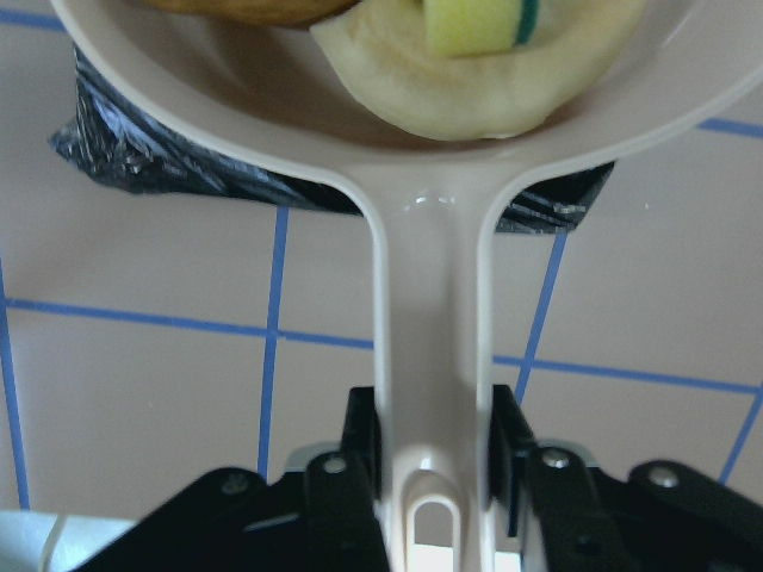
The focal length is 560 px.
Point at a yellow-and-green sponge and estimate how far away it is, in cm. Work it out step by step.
Pixel: (477, 22)
Edges: (426, 28), (535, 28)
Span in pixels = 535 − 426 = 109 px
Actual span ≈ 3.6 cm
Depth = focal length × actual span ÷ span in pixels = 560 × 3.6 ÷ 109 = 18.5 cm
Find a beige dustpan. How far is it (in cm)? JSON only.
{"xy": [432, 298], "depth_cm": 15.8}
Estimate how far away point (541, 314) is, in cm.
47.7
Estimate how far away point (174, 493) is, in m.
0.530
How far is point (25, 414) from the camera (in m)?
0.506
